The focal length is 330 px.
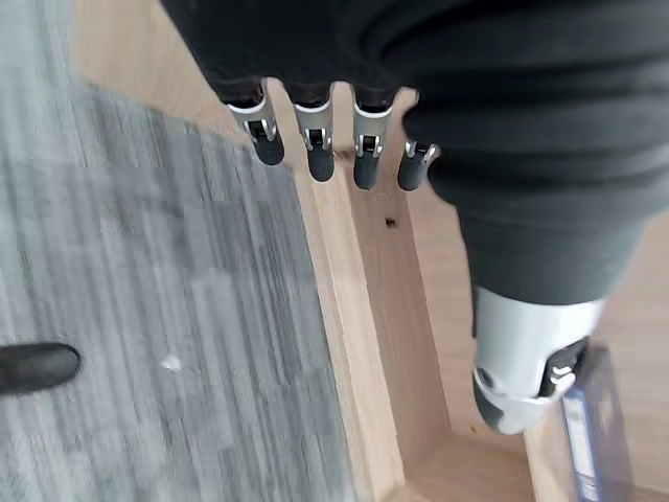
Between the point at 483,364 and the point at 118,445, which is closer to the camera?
the point at 483,364

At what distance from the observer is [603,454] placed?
526 millimetres

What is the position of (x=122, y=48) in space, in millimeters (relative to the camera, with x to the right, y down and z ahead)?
(-294, -290, 439)

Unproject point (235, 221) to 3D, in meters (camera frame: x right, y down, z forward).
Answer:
(-0.221, -0.095, 0.675)

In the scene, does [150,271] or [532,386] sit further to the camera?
[150,271]

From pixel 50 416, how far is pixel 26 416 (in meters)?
0.027

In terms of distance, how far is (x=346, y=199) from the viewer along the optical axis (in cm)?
78.8

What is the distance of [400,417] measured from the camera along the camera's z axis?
2.689 feet

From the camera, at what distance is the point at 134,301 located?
1.785 feet

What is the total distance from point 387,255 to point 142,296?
0.548 metres

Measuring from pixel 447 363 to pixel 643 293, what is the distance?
18.40 inches

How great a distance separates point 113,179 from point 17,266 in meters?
0.184

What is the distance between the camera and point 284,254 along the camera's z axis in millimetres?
741

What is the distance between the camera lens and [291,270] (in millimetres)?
746

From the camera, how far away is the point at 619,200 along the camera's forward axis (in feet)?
0.177

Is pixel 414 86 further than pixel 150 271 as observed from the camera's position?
No

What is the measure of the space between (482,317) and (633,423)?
0.827m

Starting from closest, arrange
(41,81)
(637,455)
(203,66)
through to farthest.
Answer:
(203,66)
(41,81)
(637,455)

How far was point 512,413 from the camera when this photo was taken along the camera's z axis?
93mm

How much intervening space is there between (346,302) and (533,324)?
683 mm

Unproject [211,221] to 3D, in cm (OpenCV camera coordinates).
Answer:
(-25.7, -9.0, 64.3)

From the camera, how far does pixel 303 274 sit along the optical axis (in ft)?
2.514

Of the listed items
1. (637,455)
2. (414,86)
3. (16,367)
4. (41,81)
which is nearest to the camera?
(414,86)
